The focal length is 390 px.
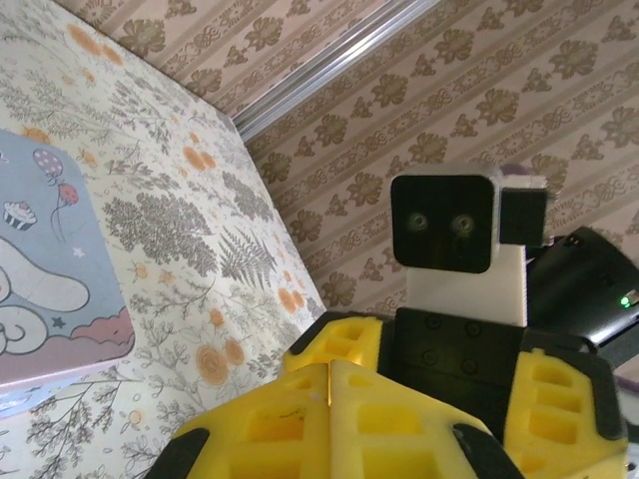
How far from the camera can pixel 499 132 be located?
2.176 ft

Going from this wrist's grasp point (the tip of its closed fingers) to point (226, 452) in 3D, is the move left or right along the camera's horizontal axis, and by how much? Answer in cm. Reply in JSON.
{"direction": "left", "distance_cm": 1.6}

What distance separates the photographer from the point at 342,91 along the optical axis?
76.8 centimetres

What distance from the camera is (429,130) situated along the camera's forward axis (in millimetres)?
704

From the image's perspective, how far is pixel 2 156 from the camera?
0.612 feet

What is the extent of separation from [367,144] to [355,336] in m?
0.64

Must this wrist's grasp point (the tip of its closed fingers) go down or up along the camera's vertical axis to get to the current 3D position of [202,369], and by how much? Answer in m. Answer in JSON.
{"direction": "down", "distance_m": 0.079}

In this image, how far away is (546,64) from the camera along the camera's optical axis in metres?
0.65

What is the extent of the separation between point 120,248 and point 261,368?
0.19m

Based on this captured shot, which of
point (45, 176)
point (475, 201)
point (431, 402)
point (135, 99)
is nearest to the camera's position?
point (431, 402)

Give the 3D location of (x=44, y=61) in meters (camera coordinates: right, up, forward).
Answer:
(-0.269, 0.173, 0.372)

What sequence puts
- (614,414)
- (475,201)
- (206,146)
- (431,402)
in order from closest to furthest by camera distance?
(431,402), (614,414), (475,201), (206,146)

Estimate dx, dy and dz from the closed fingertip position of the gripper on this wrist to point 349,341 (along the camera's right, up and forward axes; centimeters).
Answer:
(0.8, -0.3, 5.1)

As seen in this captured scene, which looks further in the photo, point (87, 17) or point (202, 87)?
point (202, 87)

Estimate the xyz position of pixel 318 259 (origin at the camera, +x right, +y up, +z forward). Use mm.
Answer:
(-10, -38, 757)

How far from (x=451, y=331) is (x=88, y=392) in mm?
224

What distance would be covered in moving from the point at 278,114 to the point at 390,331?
2.355 feet

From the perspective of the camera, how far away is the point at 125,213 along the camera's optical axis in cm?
36.0

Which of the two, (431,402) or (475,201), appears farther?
(475,201)

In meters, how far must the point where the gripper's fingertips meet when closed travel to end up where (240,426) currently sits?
0.03

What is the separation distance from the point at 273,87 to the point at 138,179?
17.97 inches

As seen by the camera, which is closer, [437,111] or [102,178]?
[102,178]

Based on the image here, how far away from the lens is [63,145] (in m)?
0.34

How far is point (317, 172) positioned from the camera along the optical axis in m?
0.77

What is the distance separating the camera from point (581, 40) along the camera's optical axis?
631 mm

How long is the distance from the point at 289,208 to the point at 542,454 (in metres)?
0.72

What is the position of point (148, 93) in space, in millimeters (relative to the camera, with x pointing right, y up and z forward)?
(-237, 199, 524)
